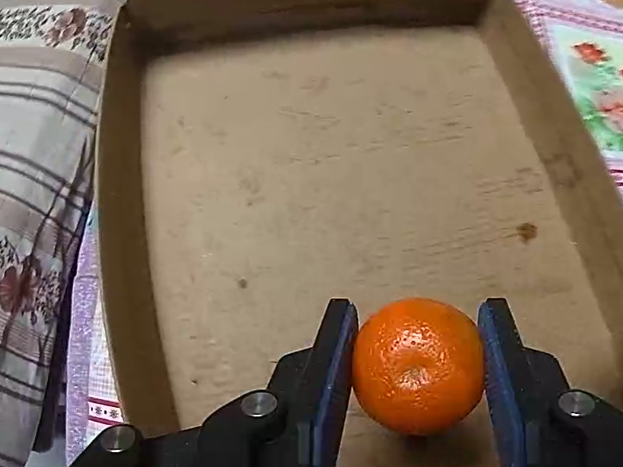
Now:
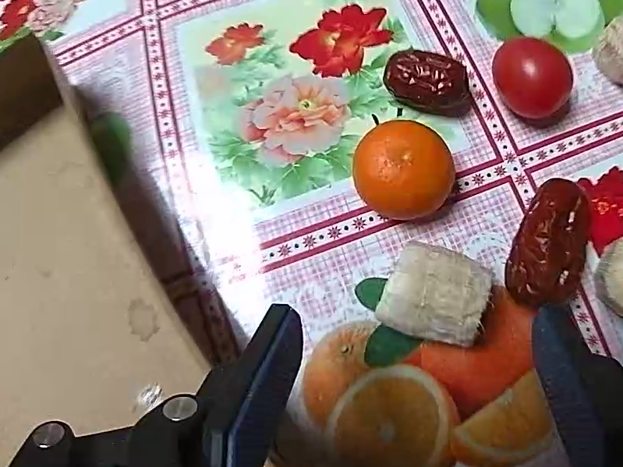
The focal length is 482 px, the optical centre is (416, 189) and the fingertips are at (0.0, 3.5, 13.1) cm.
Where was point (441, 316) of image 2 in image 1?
out of view
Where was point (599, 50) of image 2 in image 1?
out of view
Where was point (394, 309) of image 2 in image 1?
out of view
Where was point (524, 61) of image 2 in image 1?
out of view
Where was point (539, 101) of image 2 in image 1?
out of view
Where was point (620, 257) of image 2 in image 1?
out of view
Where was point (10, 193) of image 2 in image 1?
[418, 60]
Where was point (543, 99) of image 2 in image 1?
out of view
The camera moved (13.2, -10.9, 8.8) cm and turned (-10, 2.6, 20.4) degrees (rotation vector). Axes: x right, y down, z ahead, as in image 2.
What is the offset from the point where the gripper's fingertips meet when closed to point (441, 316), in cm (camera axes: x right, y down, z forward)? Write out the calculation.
Match in image 1: out of view, so can't triangulate
Depth ≈ 14.0 cm
Right of the camera = (x - centre x) × depth / focal length = (441 - 416) × 14.0 / 482 = 0.7 cm
Down from the camera = (y - centre y) × depth / focal length = (316 - 189) × 14.0 / 482 = 3.7 cm
Offset = (right, down, depth) - fingertips = (0.7, 3.7, 14.0) - (0.0, 3.5, 13.1) = (0.7, 0.2, 0.9) cm
Between the fingers? maybe
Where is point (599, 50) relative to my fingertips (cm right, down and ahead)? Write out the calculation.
Match in image 1: out of view, so can't triangulate
Depth ≈ 19.2 cm
Right of the camera ≈ 8.0 cm
Down from the camera ≈ -6.0 cm
Offset = (right, down, depth) - fingertips = (8.0, -6.0, 19.2) - (0.0, 3.5, 13.1) = (8.0, -9.5, 6.1) cm
Between the fingers? no
